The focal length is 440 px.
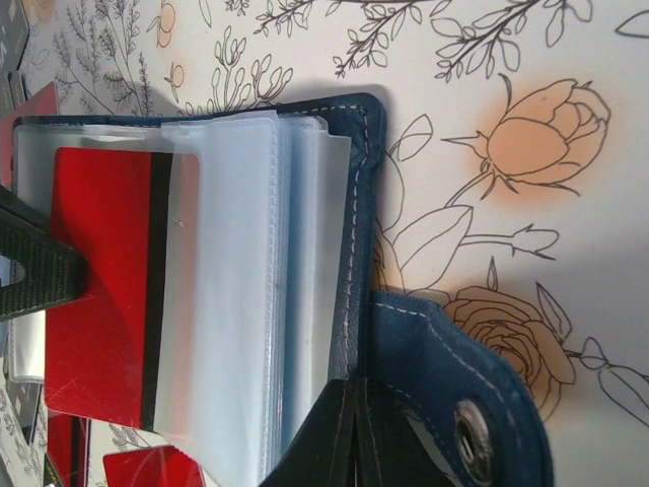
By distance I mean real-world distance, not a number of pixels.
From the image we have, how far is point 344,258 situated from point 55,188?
4.12 inches

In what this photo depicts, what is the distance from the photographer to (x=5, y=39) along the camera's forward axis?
0.855 ft

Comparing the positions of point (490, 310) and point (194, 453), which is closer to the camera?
point (490, 310)

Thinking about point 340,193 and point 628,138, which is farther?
point 340,193

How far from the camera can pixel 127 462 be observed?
0.611ft

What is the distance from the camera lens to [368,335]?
9.3 centimetres

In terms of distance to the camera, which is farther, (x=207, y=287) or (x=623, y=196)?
(x=207, y=287)

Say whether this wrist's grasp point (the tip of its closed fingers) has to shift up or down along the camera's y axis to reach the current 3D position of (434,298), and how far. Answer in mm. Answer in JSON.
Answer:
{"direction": "up", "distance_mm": 24}

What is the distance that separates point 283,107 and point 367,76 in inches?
1.01

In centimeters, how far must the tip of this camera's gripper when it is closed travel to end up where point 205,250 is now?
5.8

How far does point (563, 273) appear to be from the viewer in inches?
2.69

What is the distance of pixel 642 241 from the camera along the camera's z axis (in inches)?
2.39

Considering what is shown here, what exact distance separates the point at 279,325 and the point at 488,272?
1.90 inches

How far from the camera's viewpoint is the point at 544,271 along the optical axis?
70mm

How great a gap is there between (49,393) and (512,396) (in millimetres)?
149

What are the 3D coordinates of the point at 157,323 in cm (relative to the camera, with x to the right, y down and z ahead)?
(-5.0, 2.4, 13.6)

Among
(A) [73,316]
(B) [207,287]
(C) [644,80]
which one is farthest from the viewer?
(A) [73,316]

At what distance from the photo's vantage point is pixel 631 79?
0.199ft

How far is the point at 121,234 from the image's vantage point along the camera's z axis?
13.7 centimetres

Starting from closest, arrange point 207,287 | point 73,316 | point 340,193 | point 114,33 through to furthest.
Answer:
1. point 340,193
2. point 207,287
3. point 73,316
4. point 114,33

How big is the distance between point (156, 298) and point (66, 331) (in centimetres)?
3.6

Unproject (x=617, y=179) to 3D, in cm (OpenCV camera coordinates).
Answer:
(4.4, -1.0, 6.3)

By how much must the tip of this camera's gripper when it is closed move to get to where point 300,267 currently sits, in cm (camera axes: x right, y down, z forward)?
(-1.3, -2.9, 0.2)

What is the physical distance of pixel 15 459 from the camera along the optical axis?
0.312 m

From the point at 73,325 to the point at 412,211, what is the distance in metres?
0.119

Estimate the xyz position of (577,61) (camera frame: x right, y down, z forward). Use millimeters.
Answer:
(40, -29, 65)

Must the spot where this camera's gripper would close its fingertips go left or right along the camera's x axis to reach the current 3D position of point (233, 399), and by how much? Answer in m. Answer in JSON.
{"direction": "left", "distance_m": 0.031}
